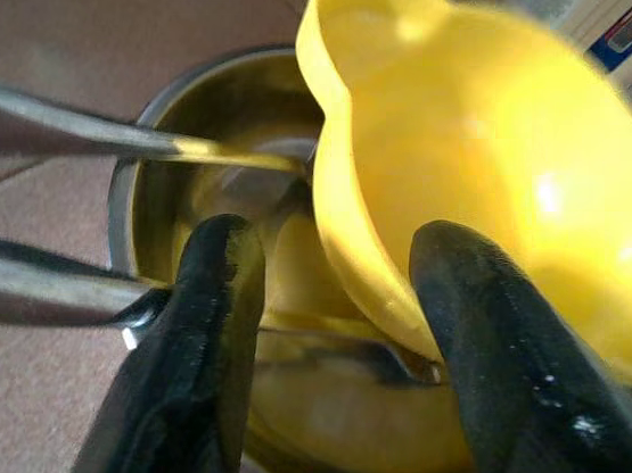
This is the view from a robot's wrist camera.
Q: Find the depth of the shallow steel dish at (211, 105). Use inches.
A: 6.8
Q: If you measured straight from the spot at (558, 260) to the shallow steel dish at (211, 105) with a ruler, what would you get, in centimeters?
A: 14.9
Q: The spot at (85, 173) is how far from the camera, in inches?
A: 5.6
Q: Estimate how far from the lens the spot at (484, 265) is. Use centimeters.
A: 7.8
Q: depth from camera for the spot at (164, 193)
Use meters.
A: 0.153
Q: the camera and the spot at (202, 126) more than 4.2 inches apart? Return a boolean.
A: true
